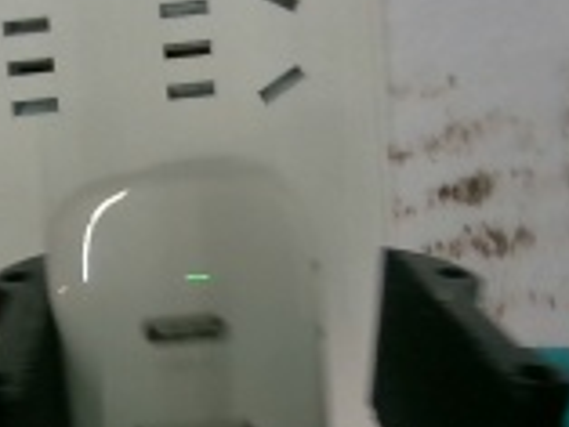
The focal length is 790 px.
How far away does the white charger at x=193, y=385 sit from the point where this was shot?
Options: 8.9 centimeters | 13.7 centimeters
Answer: 8.9 centimeters
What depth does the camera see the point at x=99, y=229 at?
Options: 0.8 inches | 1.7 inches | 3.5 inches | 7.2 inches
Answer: 3.5 inches
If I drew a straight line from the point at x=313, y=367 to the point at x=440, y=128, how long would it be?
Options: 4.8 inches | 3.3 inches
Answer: 3.3 inches
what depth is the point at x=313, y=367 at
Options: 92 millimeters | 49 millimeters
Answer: 92 millimeters
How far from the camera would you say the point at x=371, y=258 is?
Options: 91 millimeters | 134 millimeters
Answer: 134 millimeters
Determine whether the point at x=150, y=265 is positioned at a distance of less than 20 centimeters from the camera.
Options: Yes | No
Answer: Yes
